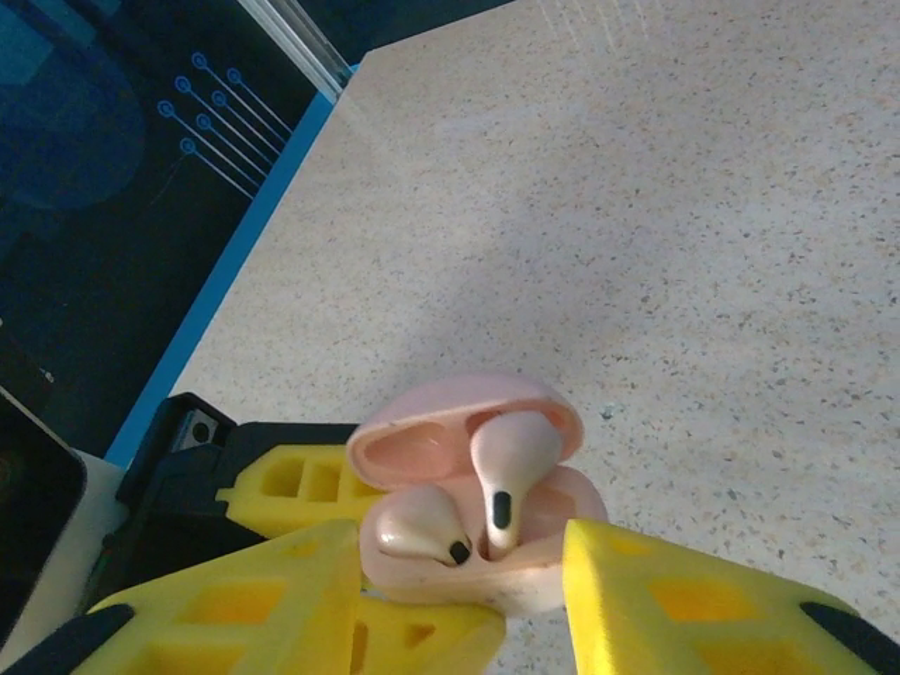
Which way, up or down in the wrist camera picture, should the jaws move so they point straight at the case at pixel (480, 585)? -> Down.
